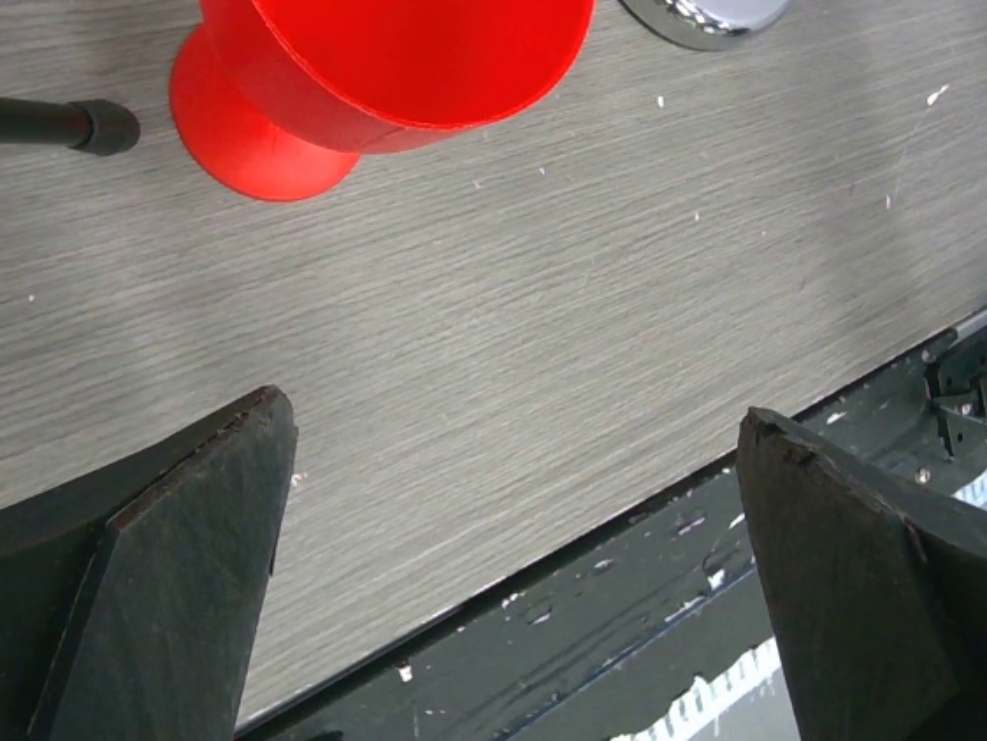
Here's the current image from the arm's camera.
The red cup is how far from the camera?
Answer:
~8.6 in
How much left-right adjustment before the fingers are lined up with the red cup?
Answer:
1.4 in left
